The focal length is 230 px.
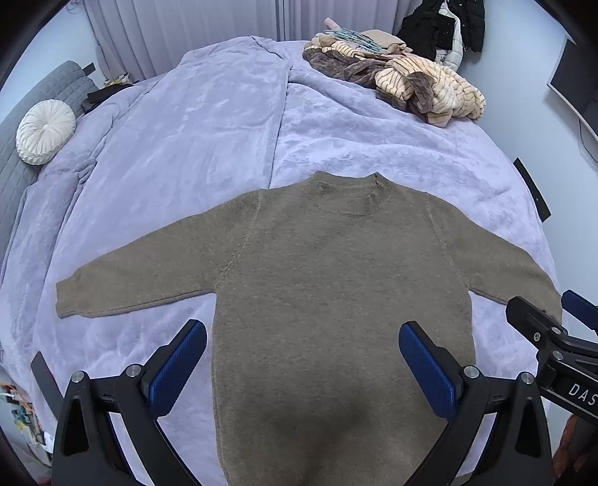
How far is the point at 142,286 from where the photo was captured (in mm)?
331

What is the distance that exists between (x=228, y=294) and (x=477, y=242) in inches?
18.41

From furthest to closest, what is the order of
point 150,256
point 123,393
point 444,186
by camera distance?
point 444,186
point 150,256
point 123,393

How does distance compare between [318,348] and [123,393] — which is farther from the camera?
[318,348]

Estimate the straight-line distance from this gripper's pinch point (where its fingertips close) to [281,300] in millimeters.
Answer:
206

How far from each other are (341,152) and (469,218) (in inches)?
12.00

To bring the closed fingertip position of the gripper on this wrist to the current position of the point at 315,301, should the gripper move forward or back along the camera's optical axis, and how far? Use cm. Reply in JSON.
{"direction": "forward", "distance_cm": 20.3}

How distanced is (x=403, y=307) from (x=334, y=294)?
0.364 ft

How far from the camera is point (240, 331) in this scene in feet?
1.016

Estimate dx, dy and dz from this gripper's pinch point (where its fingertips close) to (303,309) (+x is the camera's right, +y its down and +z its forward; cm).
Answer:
(0.4, 4.2, 19.8)

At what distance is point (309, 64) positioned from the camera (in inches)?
28.03

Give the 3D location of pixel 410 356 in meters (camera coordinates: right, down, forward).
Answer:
(0.053, 0.048, 0.095)

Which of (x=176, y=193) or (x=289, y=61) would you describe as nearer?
(x=176, y=193)

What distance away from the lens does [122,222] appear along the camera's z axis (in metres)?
0.381

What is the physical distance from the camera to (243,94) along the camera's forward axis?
58.1cm

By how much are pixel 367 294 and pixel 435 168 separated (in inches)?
13.07

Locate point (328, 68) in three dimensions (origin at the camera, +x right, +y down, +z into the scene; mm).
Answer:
(103, -703, 655)

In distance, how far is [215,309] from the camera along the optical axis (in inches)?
12.61

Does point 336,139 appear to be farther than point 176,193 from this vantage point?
Yes

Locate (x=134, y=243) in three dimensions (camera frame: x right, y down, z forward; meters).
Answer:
(-0.319, -0.024, 0.361)

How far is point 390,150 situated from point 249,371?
49.4 centimetres

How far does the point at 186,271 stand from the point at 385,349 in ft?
1.094

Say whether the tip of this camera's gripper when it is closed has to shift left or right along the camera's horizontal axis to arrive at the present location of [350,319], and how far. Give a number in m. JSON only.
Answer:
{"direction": "right", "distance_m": 0.072}

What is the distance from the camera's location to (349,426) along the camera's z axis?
0.251 meters

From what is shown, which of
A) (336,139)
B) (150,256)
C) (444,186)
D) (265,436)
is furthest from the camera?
(336,139)

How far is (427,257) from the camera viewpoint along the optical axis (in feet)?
1.175

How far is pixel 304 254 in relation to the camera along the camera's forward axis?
360 mm
